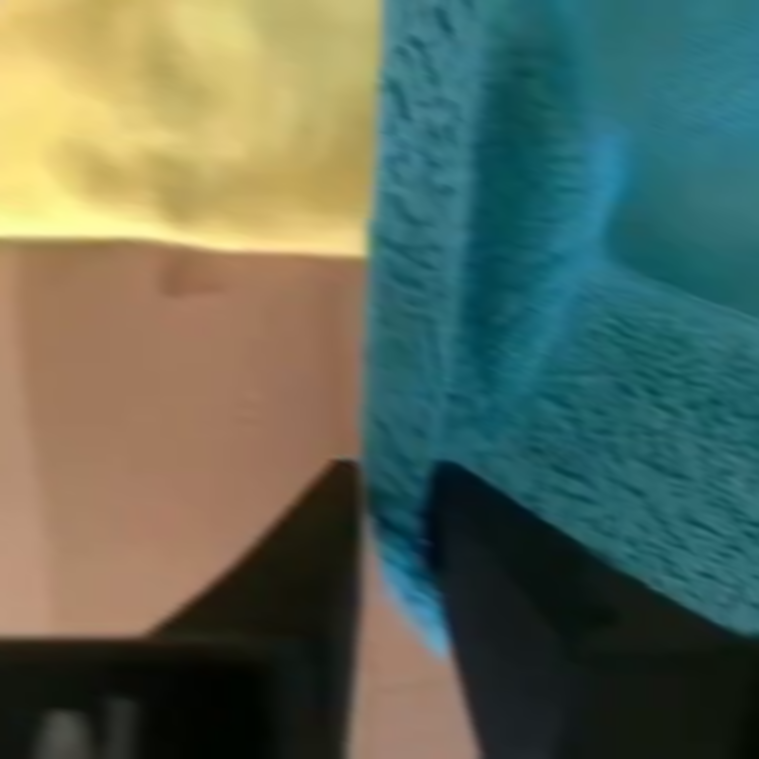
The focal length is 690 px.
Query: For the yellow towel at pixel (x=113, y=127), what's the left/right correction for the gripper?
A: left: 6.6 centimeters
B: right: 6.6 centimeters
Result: A: left: 6.6 centimeters
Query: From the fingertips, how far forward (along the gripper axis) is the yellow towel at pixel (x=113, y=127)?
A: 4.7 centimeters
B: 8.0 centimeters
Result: B: 8.0 centimeters
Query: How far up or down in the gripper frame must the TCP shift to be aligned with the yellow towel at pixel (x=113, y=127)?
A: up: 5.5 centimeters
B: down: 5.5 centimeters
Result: A: up: 5.5 centimeters
